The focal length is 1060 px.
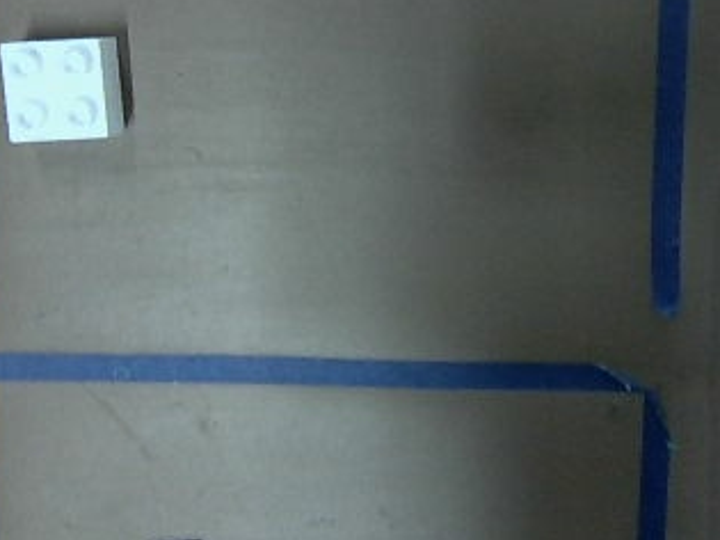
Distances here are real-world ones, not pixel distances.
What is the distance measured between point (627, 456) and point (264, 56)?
18.9 centimetres

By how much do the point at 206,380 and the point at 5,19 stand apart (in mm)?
141

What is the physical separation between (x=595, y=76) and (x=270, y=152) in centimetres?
11.3

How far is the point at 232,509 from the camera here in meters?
0.394

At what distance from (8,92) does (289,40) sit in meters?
0.091

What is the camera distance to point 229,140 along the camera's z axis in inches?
14.34

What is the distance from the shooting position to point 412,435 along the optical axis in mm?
382

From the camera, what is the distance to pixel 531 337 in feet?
1.216

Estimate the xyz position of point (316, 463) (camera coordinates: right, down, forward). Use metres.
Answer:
(-0.015, 0.068, 0.388)

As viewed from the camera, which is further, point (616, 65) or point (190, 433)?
point (190, 433)

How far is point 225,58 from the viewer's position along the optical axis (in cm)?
35.8

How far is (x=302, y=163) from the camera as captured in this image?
1.193ft

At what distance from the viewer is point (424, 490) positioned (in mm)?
387

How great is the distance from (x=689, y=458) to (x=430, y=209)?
128 mm

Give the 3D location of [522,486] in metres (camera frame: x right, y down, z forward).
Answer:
(0.058, 0.077, 0.383)

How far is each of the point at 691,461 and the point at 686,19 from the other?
155 mm

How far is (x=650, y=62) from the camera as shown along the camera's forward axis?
0.345 metres

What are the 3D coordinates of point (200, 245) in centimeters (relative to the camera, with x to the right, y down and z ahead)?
(-5.5, -0.9, 37.4)

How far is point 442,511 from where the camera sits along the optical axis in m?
0.388

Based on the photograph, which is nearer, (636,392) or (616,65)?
(616,65)
